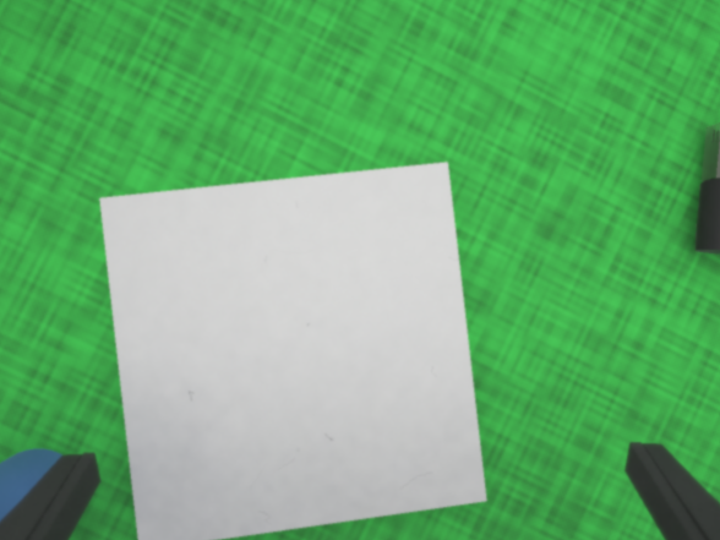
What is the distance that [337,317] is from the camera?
0.529 ft

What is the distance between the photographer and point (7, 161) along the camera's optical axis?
161 mm

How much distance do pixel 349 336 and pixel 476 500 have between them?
0.05 m

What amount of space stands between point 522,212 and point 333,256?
0.172 ft

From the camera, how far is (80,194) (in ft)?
0.53

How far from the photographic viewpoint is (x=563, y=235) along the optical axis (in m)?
0.17

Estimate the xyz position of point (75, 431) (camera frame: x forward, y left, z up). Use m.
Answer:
(0.162, 0.073, -0.041)

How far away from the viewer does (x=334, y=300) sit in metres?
0.16

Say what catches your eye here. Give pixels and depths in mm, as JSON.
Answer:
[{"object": "tile", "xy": [292, 353], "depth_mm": 161}]

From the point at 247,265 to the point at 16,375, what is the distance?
6.5cm

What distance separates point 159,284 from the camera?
0.521 ft

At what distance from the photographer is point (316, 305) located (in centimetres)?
16.1

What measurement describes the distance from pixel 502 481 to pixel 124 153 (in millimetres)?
132

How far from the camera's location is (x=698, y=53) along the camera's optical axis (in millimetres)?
172

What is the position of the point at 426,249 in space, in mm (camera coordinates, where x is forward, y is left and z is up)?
(163, -17, 5)
